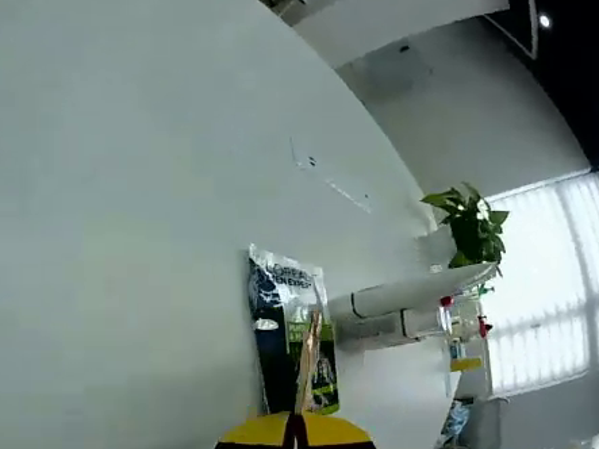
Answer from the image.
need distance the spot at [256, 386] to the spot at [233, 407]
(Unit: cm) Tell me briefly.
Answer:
The distance from the spot at [256, 386] to the spot at [233, 407] is 2.8 cm.
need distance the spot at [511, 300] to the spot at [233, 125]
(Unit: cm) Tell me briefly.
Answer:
The distance from the spot at [511, 300] to the spot at [233, 125] is 245.4 cm.
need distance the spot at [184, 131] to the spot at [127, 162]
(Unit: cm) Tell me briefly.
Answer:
The distance from the spot at [184, 131] to the spot at [127, 162] is 7.0 cm.
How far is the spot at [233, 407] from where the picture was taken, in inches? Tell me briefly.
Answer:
From the viewpoint of this photo, the spot at [233, 407] is 6.4 in away.
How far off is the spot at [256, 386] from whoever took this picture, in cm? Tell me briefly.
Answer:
In this image, the depth of the spot at [256, 386] is roughly 18.7 cm.
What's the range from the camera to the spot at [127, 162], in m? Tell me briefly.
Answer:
The spot at [127, 162] is at a depth of 0.172 m.
